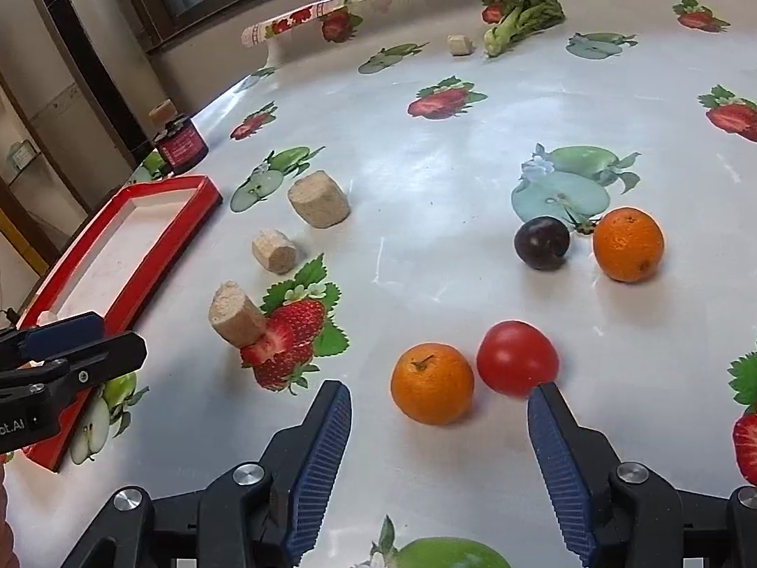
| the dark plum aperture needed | 1.1 inches. |
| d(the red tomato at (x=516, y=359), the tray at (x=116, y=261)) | 16.8 inches. |
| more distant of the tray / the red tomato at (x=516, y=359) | The tray. |
